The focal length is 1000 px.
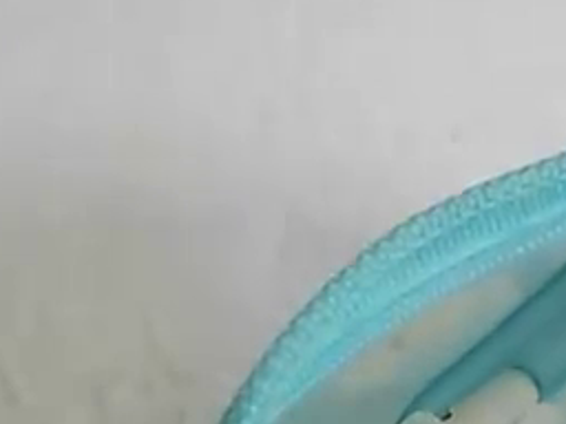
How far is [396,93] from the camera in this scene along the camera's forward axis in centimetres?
39.8

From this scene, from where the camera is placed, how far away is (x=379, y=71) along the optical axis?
402 mm

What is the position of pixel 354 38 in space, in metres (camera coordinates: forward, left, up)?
(0.408, -0.029, 0.070)

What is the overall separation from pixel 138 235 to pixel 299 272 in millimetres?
61

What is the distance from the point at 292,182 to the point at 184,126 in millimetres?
48

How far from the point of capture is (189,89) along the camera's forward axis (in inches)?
15.53

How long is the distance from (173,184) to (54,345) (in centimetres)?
7.6

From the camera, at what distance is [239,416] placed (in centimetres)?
13.6

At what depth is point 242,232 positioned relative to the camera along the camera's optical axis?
0.37 metres

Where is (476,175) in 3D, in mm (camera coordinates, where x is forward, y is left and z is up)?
(383, -73, 14)

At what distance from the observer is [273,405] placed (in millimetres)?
137

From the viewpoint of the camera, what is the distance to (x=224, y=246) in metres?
0.36

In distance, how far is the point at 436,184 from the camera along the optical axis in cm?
38.0

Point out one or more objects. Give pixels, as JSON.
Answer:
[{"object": "open pouch", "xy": [472, 224]}]

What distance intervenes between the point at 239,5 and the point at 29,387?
0.582 feet
